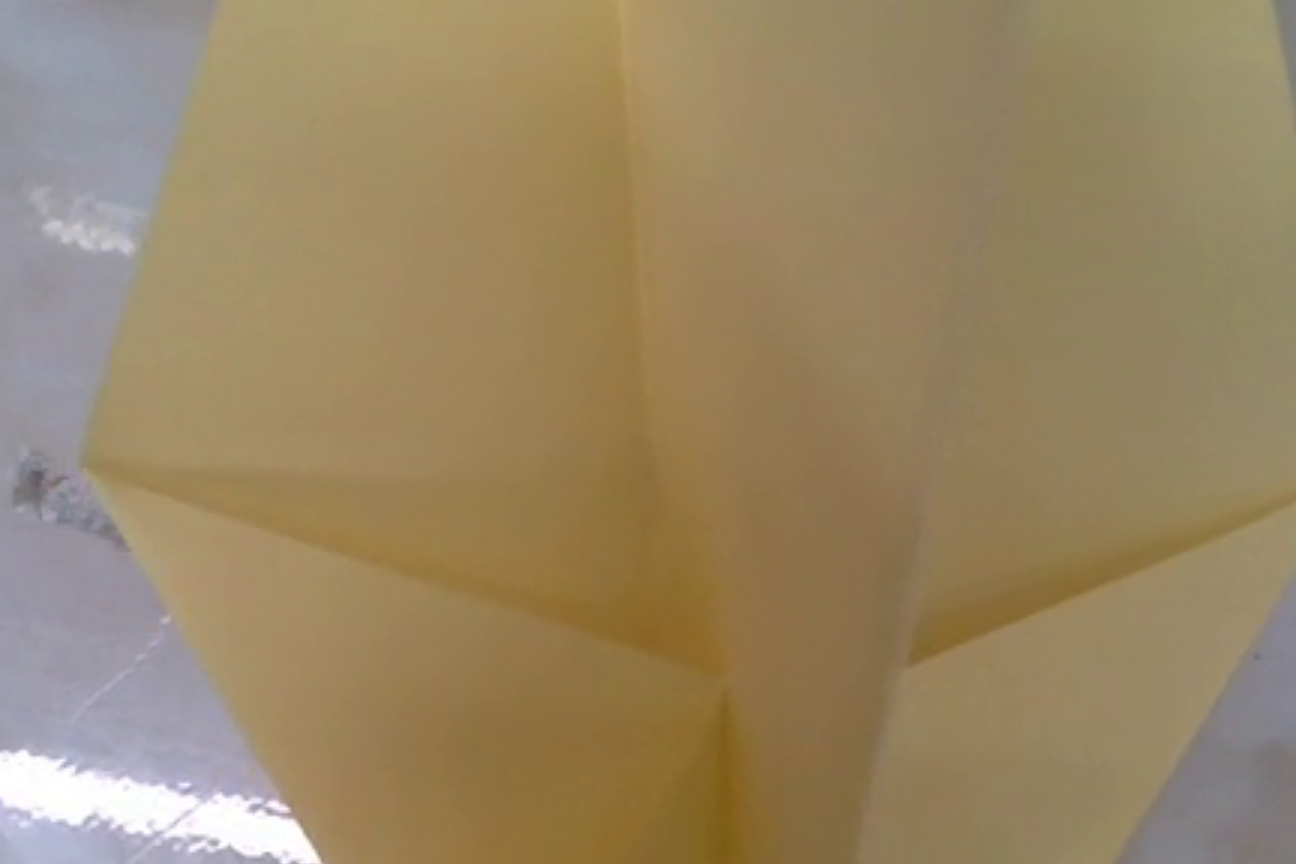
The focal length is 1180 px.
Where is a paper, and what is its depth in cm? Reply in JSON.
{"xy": [718, 448], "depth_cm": 10.7}
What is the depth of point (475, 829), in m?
0.110
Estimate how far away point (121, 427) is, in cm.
10.4
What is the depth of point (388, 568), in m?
0.106
